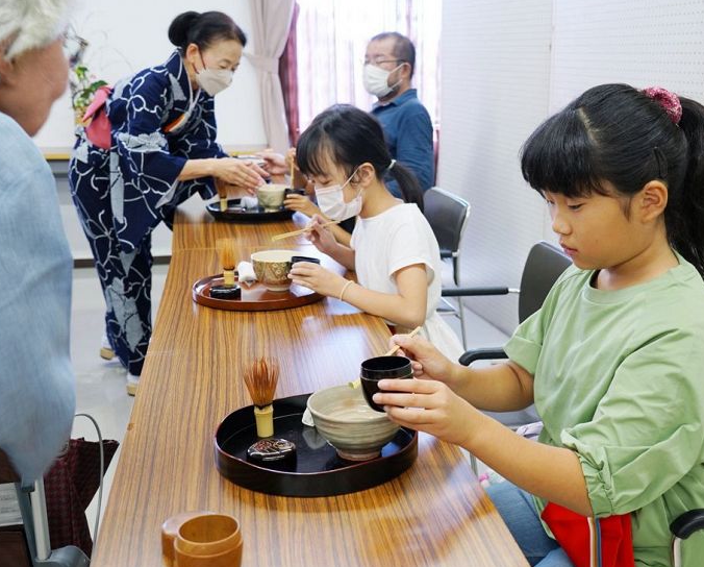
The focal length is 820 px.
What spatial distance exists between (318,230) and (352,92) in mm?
3234

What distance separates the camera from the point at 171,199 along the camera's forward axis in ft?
9.92

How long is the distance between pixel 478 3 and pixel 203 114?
1.65 metres

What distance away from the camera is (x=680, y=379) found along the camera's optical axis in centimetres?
105

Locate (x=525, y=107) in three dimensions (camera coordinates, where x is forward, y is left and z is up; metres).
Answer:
(3.58, -0.76, 0.77)

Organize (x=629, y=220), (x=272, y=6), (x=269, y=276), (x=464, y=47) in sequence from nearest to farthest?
(x=629, y=220), (x=269, y=276), (x=464, y=47), (x=272, y=6)

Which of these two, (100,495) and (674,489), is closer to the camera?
(674,489)

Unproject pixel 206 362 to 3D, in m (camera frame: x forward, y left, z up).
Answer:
(1.55, 0.28, -0.15)

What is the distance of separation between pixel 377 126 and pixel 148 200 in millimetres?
1168

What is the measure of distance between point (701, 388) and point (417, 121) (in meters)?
2.56

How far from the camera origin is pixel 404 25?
5.18 meters

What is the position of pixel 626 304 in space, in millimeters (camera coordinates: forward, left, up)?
(1183, -398, -31)

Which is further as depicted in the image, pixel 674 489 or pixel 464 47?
pixel 464 47

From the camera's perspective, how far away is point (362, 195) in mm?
2038

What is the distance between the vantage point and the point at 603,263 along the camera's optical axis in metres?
1.18

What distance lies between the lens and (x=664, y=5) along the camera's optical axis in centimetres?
249

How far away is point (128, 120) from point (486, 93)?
1872mm

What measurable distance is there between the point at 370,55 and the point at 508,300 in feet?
4.37

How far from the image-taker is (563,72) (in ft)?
10.5

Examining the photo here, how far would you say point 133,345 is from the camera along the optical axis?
344cm

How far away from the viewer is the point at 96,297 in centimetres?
478

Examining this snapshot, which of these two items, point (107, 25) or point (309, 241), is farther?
point (107, 25)

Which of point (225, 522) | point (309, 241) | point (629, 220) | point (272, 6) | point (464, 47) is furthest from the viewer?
point (272, 6)
